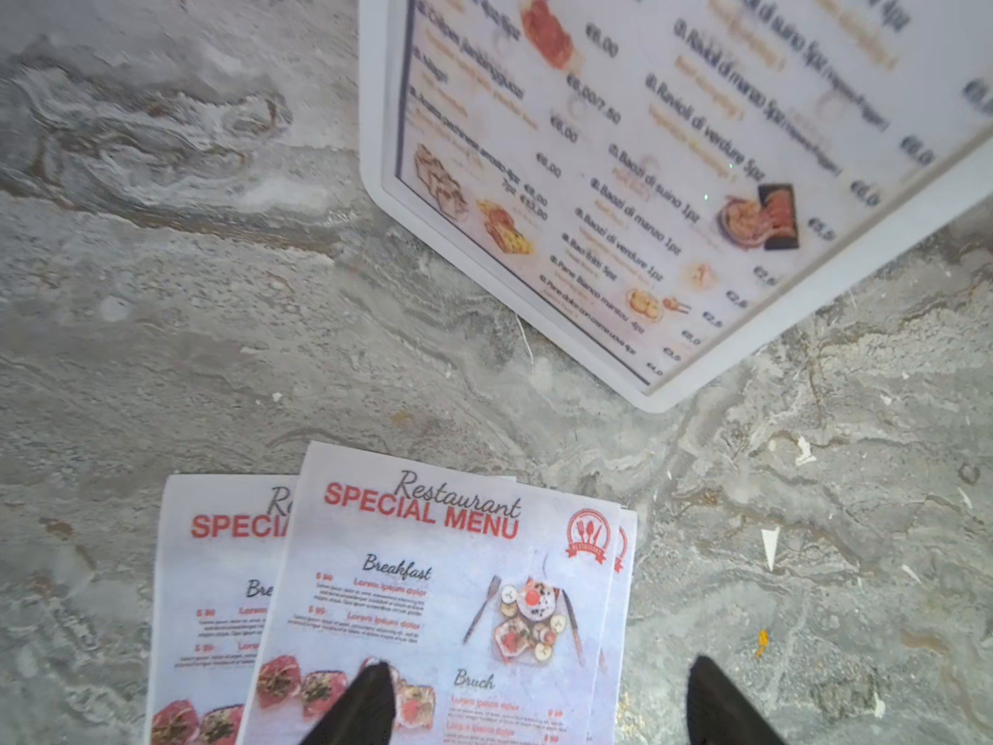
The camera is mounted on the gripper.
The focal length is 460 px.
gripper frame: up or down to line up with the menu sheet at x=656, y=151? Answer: Up
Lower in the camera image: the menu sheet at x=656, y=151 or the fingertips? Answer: The fingertips
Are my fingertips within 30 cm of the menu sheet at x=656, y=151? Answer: Yes
